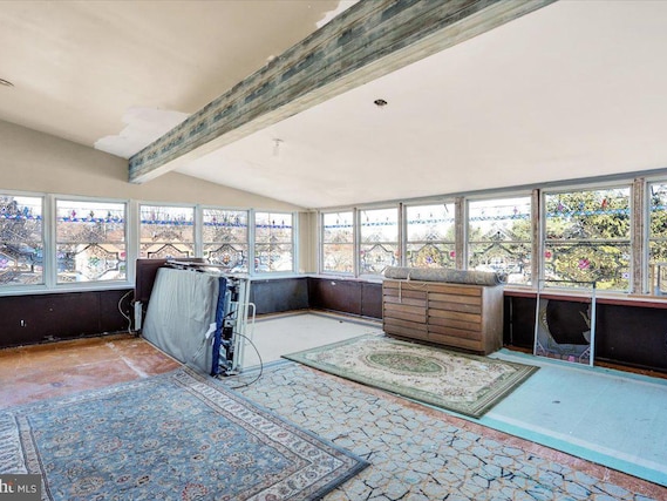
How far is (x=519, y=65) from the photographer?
2.63 m

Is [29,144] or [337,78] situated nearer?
[337,78]

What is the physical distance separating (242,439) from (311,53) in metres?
2.88

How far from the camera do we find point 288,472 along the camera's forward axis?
2.36 metres

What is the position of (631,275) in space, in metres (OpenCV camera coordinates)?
(3.66, 0.30, 4.55)

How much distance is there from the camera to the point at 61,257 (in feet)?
18.9

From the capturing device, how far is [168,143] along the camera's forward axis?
16.2 feet

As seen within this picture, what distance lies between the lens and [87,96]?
4.02m

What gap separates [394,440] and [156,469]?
5.35 feet

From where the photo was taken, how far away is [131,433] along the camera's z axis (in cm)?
286

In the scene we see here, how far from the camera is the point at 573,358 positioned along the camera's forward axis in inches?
180

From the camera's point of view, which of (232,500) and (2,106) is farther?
(2,106)

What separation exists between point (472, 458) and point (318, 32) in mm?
3113

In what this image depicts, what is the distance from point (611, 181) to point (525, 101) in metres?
2.43

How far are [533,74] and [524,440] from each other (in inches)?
106

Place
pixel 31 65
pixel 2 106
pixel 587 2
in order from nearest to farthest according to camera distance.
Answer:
pixel 587 2, pixel 31 65, pixel 2 106

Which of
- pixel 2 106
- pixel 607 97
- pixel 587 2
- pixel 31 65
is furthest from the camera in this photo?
pixel 2 106

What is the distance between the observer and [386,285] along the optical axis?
594 centimetres

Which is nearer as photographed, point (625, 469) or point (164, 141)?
point (625, 469)

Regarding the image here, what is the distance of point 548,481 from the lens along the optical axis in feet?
7.39

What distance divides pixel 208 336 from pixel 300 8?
3.30 m

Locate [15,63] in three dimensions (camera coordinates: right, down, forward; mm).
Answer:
(-2973, -1744, 3487)

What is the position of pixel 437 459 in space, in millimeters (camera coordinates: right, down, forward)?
(703, 1406, 2497)
